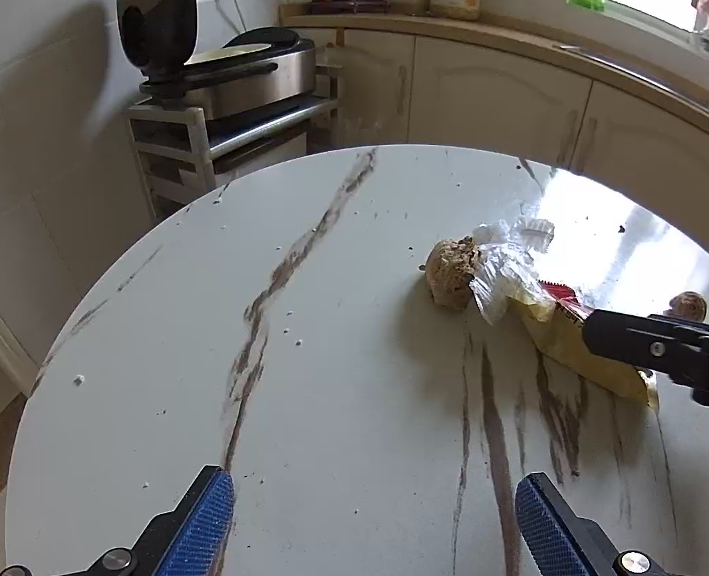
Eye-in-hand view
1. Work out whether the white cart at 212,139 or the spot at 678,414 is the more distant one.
white cart at 212,139
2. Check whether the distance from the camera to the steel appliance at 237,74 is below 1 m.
yes
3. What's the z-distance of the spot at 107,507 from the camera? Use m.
0.162
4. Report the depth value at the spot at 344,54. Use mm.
1061
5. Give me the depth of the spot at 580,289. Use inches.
10.9
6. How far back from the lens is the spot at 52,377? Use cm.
22.1
